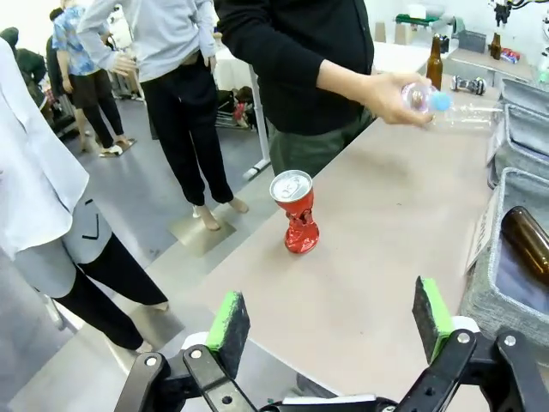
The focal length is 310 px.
(1) What's the depth to the point at (268, 278)? Tell me briefly.
Solution: Close to 42.3 centimetres.
(2) Tell me the distance between the camera and the red can. Tell me briefly.
Solution: Around 37.1 centimetres.
